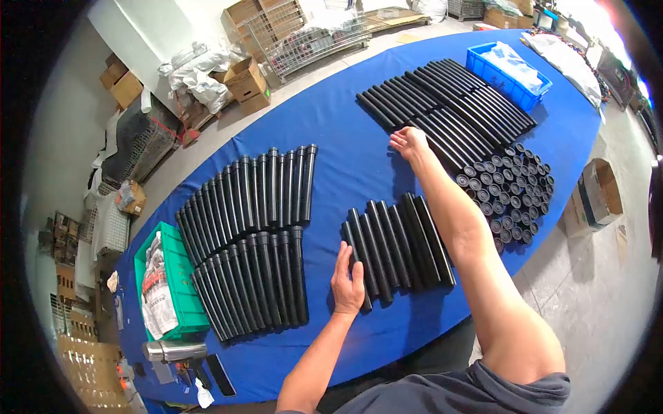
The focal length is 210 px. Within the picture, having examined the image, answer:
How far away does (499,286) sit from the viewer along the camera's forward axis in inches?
7.77

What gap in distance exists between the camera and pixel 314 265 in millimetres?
506

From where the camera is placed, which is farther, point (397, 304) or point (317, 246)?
point (317, 246)

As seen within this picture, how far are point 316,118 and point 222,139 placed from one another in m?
1.53

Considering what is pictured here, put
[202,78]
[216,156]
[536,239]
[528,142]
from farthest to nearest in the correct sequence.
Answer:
[202,78]
[216,156]
[528,142]
[536,239]

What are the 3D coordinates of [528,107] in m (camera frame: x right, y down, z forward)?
(0.646, -0.359, 0.455)

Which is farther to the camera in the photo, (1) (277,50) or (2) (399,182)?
(1) (277,50)

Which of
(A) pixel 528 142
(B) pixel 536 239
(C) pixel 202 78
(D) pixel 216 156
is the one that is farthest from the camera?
(C) pixel 202 78

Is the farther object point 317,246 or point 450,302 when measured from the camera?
point 317,246

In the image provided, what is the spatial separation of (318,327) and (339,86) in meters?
0.81

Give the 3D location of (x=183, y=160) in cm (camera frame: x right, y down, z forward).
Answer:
(-153.0, -47.2, 155.6)

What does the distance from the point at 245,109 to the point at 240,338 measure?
2083 mm

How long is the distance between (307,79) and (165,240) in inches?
76.01

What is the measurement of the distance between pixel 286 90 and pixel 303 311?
6.770 feet

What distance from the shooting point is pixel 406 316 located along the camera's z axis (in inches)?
16.52

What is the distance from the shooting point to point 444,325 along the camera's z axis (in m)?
0.39

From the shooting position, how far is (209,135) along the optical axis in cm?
182.8

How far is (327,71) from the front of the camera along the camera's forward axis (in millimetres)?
1838

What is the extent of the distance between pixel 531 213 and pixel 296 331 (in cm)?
67.1

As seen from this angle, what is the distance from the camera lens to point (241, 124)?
1.82 m

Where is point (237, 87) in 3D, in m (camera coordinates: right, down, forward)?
(-0.958, -1.113, 1.506)

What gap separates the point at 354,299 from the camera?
0.41 meters

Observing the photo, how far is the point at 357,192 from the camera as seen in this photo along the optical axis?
55.7 centimetres
